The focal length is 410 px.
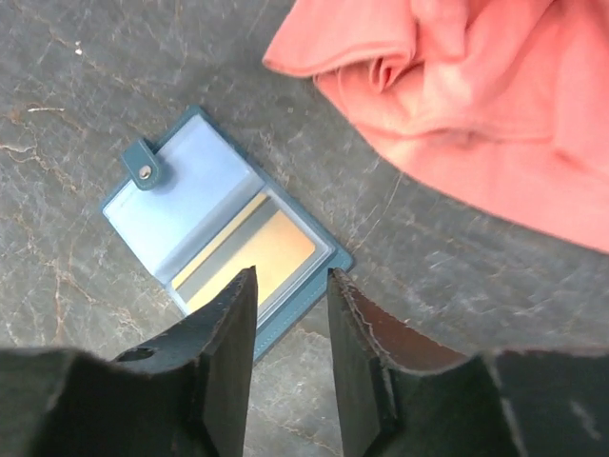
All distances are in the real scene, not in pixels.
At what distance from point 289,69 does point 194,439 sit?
25.9cm

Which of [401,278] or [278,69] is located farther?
[278,69]

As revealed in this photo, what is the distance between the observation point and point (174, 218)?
0.886 ft

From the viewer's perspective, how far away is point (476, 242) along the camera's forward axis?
0.245m

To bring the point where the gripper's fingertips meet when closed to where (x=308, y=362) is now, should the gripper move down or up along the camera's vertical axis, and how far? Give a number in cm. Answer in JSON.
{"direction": "down", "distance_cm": 6.5}

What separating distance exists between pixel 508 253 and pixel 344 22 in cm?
16.7

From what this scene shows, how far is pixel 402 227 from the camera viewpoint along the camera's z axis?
255 millimetres

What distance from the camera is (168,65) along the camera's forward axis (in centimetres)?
30.4

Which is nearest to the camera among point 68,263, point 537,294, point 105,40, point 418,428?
point 418,428

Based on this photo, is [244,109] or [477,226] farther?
[244,109]

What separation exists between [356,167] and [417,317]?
0.329ft

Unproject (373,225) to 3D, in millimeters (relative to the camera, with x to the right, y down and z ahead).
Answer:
(43, -2, 258)

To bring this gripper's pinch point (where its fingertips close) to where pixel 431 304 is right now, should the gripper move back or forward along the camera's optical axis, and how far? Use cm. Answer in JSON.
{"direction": "forward", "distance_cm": 9.5}

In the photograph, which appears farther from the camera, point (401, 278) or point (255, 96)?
point (255, 96)

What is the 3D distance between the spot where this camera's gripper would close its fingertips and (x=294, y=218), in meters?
0.113

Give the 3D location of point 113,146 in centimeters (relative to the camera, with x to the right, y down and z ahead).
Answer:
(-14.2, -6.1, 30.2)

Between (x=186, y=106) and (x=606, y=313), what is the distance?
29.3cm

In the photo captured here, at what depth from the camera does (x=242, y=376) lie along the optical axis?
99mm

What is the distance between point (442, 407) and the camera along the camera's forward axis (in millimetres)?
40

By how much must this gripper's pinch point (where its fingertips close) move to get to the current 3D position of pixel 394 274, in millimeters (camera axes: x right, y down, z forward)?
(59, 11, 102)

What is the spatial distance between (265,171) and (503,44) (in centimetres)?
16.0

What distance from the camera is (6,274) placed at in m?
0.302

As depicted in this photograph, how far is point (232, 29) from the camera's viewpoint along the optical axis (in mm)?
299

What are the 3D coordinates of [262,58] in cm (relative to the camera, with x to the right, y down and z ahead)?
(-3.0, -12.0, 29.1)

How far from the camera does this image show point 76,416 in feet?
0.104

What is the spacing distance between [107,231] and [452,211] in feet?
0.773

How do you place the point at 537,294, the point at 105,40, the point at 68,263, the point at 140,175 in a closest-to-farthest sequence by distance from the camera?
1. the point at 537,294
2. the point at 140,175
3. the point at 68,263
4. the point at 105,40
